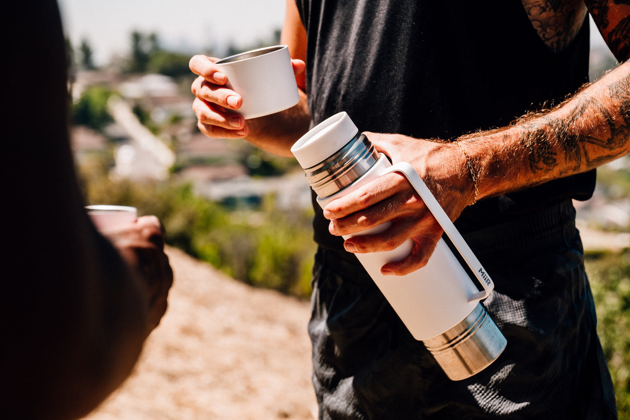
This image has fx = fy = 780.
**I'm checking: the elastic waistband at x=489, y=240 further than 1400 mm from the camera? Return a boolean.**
False

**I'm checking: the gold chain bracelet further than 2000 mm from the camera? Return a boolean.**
False

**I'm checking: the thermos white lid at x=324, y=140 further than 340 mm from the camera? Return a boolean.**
True

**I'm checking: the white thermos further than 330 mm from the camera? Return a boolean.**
True

